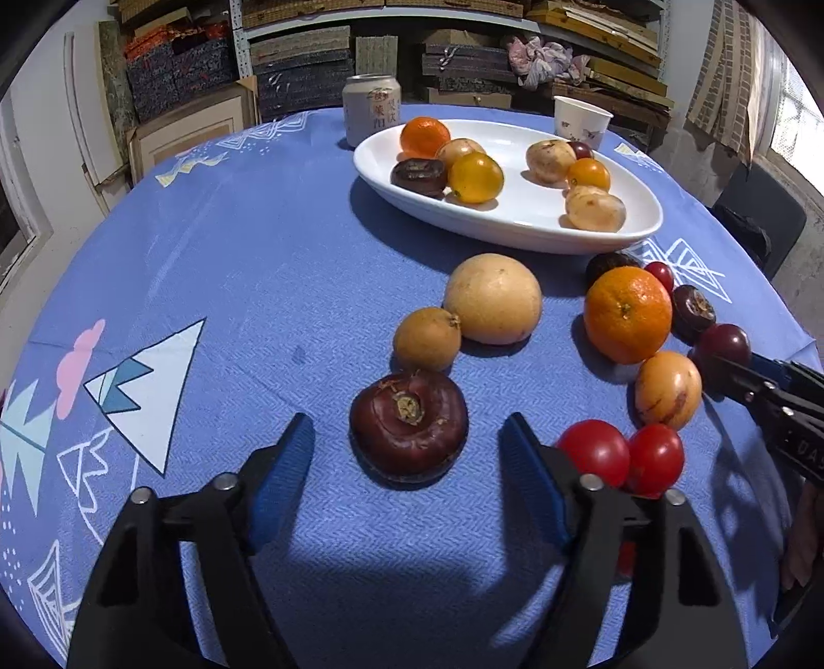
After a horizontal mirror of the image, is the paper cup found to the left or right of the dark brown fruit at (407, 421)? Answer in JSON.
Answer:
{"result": "left"}
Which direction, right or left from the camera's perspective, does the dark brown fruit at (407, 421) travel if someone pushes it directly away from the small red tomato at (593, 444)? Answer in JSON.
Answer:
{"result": "left"}
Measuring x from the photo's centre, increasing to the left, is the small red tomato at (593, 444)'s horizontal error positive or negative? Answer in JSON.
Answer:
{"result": "negative"}
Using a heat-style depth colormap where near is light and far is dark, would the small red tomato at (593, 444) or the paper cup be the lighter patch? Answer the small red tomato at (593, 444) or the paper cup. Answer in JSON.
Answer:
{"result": "the small red tomato"}
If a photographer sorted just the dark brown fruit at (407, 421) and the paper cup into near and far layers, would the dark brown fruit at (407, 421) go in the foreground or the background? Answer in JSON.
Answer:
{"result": "the foreground"}
